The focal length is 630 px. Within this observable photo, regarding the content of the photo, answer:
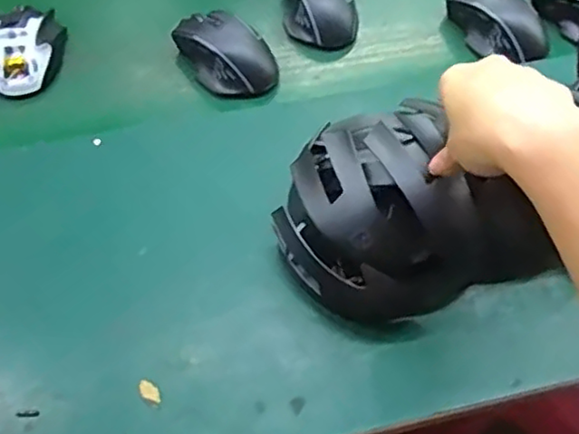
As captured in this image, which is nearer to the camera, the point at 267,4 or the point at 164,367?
the point at 164,367

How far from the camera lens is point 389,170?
0.449m

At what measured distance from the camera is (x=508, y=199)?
1.503 feet

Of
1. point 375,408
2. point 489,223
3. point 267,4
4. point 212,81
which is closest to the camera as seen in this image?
point 375,408

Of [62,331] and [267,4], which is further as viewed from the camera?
[267,4]

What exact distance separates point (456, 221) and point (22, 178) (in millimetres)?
356

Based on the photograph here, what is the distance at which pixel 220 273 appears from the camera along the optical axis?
48.8 cm

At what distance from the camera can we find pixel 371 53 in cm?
64.3

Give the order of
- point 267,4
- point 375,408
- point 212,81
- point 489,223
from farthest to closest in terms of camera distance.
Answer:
point 267,4 → point 212,81 → point 489,223 → point 375,408

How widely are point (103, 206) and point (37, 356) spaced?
5.35 inches

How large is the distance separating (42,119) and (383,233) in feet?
1.110

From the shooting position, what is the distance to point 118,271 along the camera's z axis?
488 millimetres

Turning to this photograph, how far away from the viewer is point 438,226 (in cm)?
44.5

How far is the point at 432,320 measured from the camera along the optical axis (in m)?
0.454

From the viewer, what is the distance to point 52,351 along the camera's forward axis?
1.460 ft

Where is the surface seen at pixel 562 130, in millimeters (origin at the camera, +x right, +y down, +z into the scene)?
(132, -42, 309)

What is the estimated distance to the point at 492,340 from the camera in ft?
1.462

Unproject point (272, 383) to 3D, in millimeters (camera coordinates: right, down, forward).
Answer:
(-12, 113, 429)

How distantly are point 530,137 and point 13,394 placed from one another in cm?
36.0

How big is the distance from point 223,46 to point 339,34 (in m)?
0.123

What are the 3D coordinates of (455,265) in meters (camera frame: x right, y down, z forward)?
(0.120, 0.035, 0.459)

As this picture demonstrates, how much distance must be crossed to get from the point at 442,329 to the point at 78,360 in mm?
257

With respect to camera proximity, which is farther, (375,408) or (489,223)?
(489,223)
